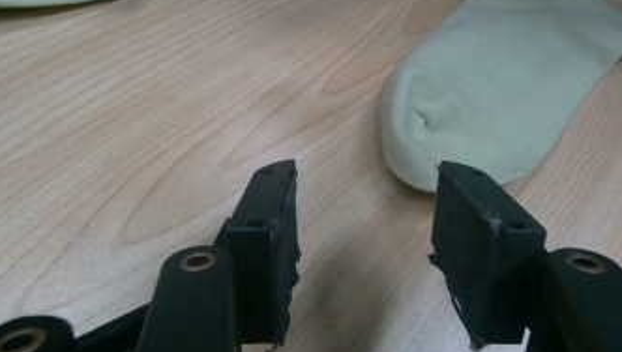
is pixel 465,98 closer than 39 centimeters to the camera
yep

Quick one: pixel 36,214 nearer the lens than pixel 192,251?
nope

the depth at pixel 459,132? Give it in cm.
approximately 15.5 centimeters

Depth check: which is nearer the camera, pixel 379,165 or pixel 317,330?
pixel 317,330

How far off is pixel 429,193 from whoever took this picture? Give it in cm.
approximately 13.9 centimeters

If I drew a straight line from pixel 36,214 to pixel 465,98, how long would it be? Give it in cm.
approximately 15.2 centimeters

